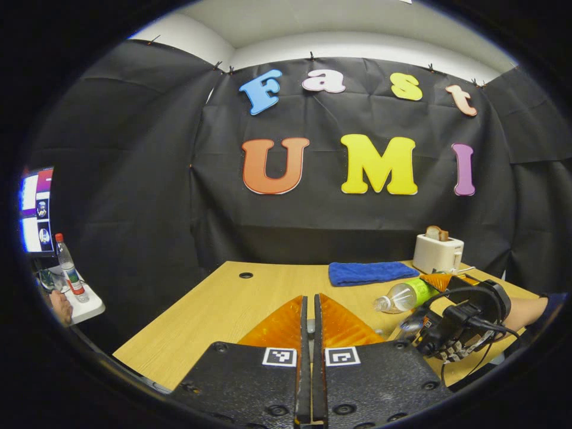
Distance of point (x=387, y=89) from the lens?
67.3cm from the camera.
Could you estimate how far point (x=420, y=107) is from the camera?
About 63.4cm from the camera.
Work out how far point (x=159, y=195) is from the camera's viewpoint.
The camera is 66.3cm from point (x=159, y=195).
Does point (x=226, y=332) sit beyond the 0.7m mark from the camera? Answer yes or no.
no
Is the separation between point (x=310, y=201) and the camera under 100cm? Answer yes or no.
yes
